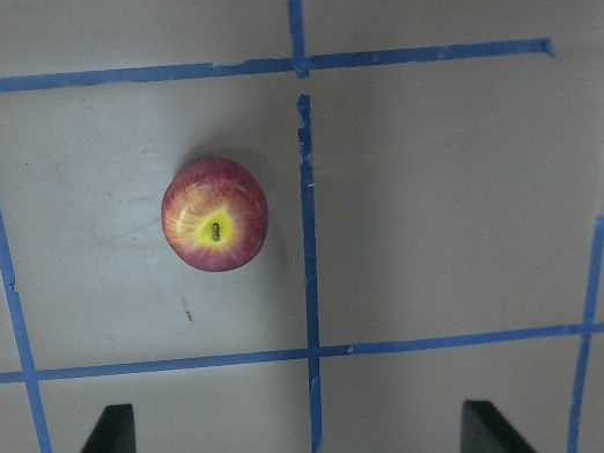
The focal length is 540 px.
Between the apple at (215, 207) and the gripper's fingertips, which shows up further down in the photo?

The gripper's fingertips

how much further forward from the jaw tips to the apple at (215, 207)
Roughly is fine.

~8 inches

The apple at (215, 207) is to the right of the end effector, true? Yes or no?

No

